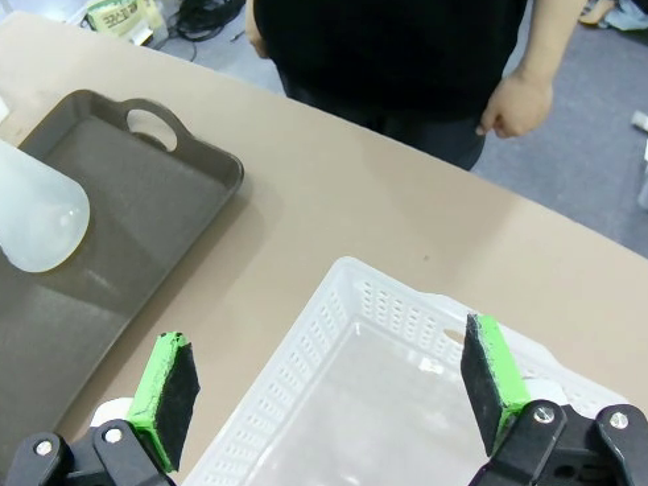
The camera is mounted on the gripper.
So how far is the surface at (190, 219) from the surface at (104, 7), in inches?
67 in
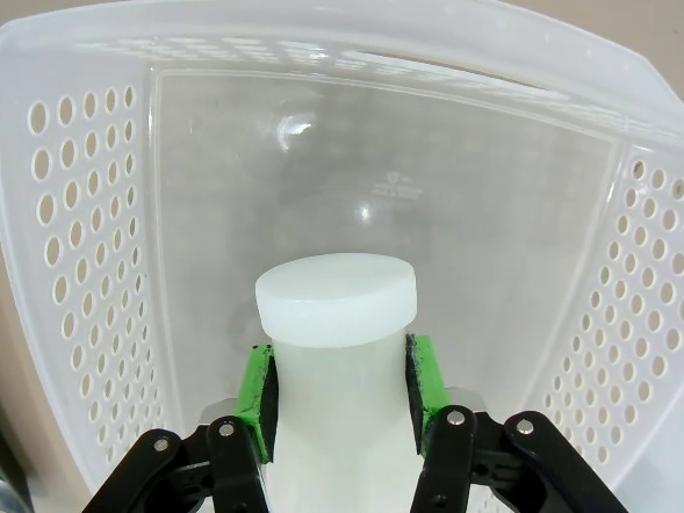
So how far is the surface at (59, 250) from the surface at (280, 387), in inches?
3 in
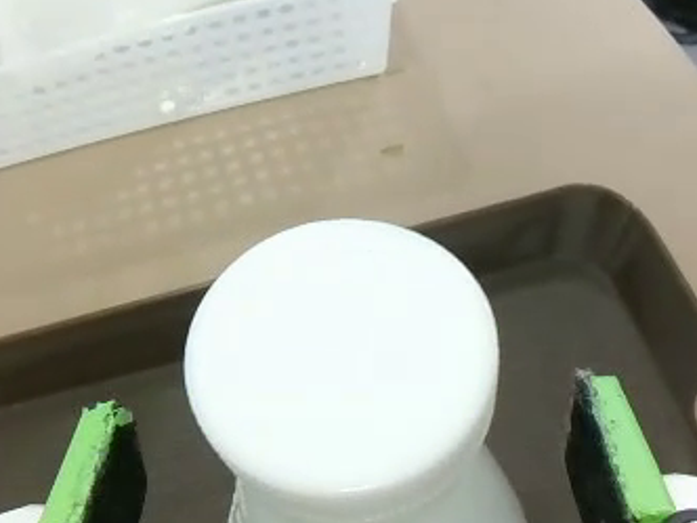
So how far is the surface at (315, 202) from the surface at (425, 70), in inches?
4 in
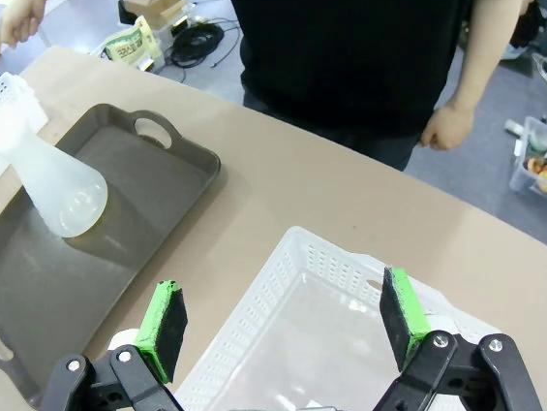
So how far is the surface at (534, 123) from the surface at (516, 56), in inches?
26 in
